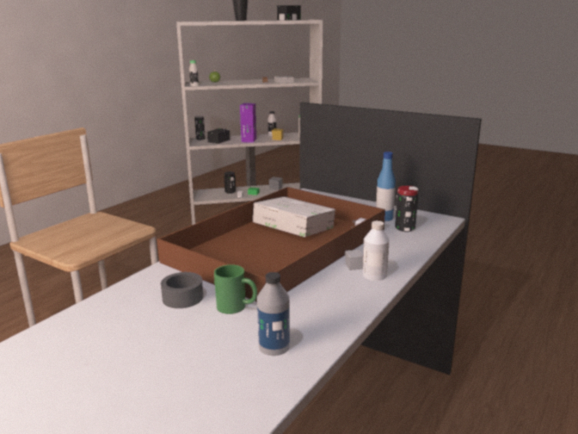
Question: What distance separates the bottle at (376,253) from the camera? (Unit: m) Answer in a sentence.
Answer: The bottle at (376,253) lies at roughly 1.40 m from the camera.

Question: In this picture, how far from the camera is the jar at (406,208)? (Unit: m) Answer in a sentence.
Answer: The range from the camera to the jar at (406,208) is 1.71 m.

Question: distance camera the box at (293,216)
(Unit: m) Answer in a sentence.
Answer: From where the picture was taken, the box at (293,216) is about 1.66 m away.

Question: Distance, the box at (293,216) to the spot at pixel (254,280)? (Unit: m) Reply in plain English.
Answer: Straight-line distance, the box at (293,216) to the spot at pixel (254,280): 0.40 m.

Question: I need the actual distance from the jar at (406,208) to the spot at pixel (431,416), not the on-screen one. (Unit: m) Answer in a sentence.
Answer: The straight-line distance between the jar at (406,208) and the spot at pixel (431,416) is 0.74 m.

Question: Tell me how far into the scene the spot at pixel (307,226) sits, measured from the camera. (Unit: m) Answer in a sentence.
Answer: The distance from the camera to the spot at pixel (307,226) comes out to 1.65 m.

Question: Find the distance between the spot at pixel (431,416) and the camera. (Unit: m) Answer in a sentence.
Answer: Measured from the camera, the spot at pixel (431,416) is 1.87 m away.

